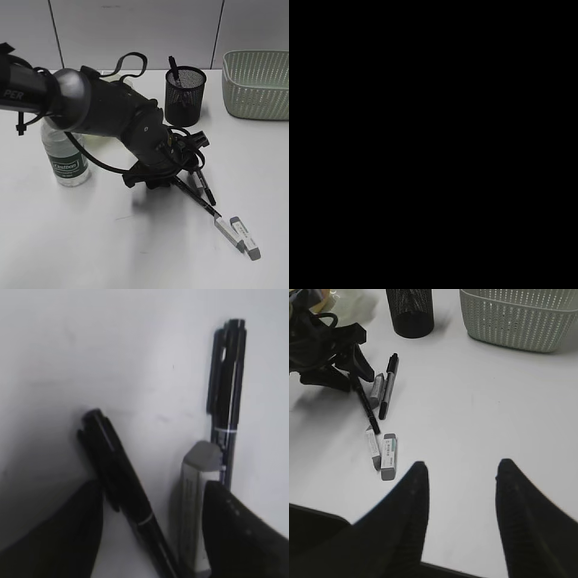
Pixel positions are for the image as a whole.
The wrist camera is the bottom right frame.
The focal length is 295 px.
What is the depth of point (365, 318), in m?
0.55
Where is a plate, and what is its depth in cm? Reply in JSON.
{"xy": [354, 301], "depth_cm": 55.5}
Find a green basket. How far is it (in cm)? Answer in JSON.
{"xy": [523, 316], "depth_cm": 44.3}
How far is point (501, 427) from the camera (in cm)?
40.0
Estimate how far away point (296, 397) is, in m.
0.43
